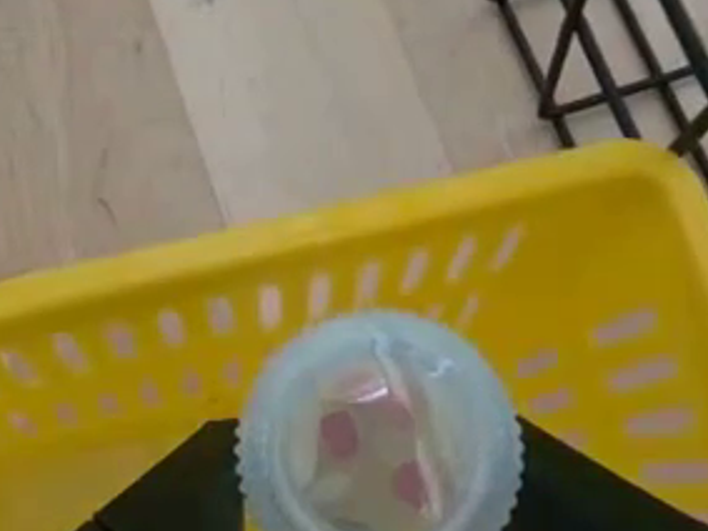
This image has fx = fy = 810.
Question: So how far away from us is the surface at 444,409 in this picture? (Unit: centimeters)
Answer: around 8.7 centimeters

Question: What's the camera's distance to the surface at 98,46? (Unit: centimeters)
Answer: around 16.5 centimeters

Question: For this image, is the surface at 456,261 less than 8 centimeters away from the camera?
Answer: no

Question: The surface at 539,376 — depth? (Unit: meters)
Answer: around 0.135 meters

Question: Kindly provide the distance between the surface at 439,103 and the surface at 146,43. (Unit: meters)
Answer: around 0.061 meters

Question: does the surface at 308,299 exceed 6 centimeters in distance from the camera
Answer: yes

